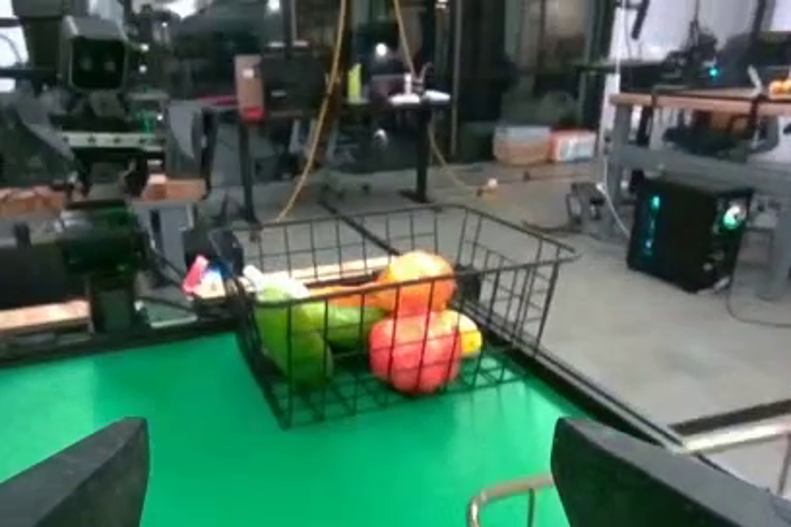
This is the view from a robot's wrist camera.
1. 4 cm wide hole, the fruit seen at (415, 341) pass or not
nope
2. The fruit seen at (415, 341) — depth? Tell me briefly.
The z-distance from the camera to the fruit seen at (415, 341) is 50.8 cm.
